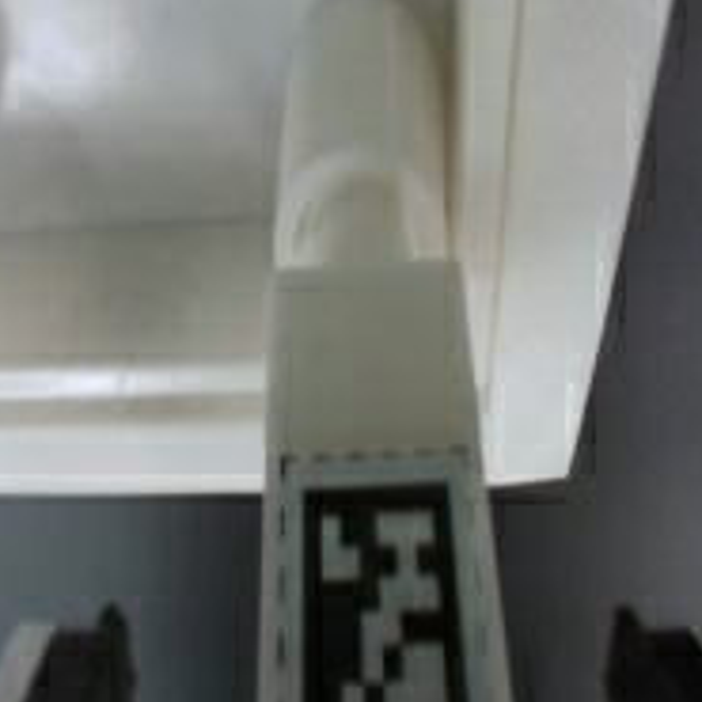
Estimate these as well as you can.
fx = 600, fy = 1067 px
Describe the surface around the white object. A plain dark grey surface.
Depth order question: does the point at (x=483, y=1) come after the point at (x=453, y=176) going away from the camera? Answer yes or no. No
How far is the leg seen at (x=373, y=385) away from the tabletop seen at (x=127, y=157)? The tabletop seen at (x=127, y=157) lies at a distance from the leg seen at (x=373, y=385) of about 8.5 centimeters.
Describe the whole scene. A close-up view shows a white object with raised edges and a rounded white post near its corner, above a plain dark grey background. A squared white section extends from the post toward the camera and carries a black-and-white square-patterned tag. Dark gripper tips are visible at the lower left and lower right.
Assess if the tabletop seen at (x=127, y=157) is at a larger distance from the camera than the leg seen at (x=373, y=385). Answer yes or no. Yes
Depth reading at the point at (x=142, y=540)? The picture puts the point at (x=142, y=540) at a depth of 25.0 centimeters.
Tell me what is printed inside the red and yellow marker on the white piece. It's black and white, with a blocky pattern.
